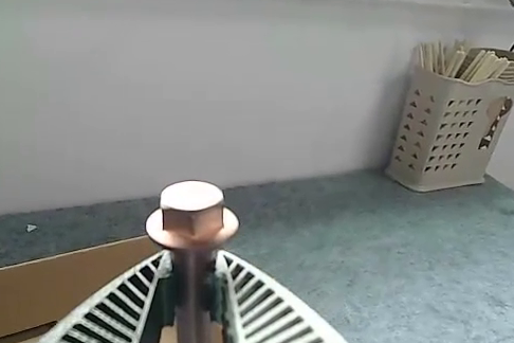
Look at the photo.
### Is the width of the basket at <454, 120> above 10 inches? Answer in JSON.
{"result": false}

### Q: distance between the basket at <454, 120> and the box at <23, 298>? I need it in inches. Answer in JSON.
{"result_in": 20.6}

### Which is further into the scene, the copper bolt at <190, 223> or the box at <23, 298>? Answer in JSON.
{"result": "box"}

